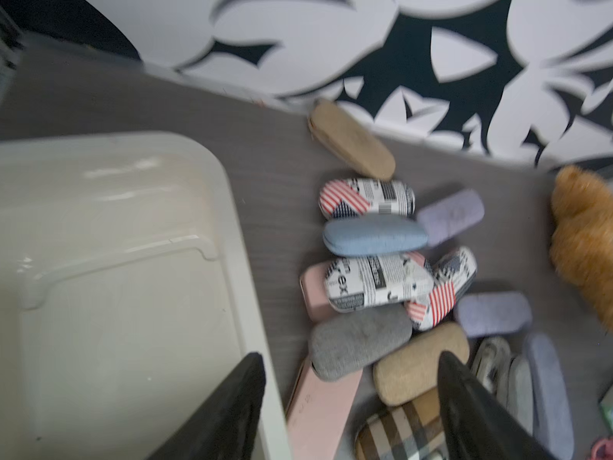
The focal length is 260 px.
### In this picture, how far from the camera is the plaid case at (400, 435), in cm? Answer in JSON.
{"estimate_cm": 31.6}

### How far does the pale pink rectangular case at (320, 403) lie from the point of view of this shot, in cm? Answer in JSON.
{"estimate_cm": 29.6}

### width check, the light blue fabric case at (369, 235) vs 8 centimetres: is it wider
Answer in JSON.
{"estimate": false}

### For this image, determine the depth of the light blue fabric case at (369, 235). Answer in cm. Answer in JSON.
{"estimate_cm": 33.3}

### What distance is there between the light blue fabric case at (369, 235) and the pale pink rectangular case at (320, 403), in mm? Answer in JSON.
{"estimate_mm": 193}

